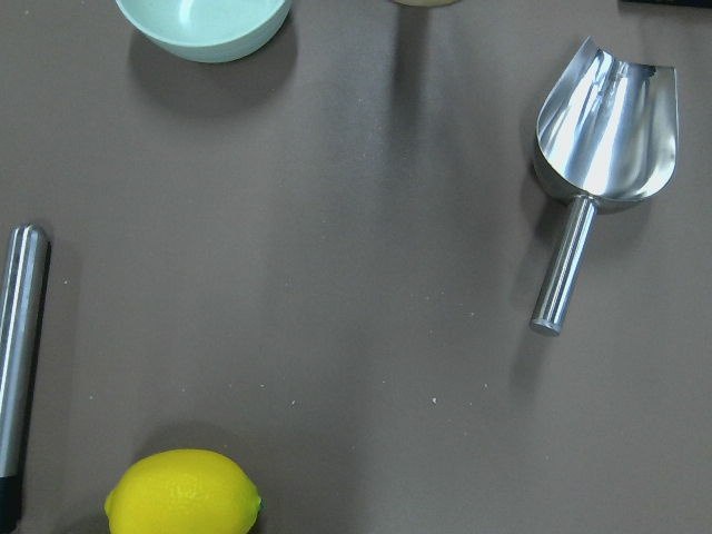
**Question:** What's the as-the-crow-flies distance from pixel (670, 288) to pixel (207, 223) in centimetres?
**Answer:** 33.8 cm

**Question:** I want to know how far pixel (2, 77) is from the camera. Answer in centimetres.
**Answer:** 41.0 cm

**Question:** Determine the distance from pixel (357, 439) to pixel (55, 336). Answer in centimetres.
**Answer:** 22.8 cm

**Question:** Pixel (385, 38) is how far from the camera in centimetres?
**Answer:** 40.9 cm

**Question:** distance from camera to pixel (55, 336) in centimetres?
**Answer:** 36.8 cm

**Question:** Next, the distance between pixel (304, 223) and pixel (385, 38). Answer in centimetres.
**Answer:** 16.4 cm

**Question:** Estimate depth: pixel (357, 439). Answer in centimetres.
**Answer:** 35.0 cm

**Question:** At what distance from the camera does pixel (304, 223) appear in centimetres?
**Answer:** 38.1 cm

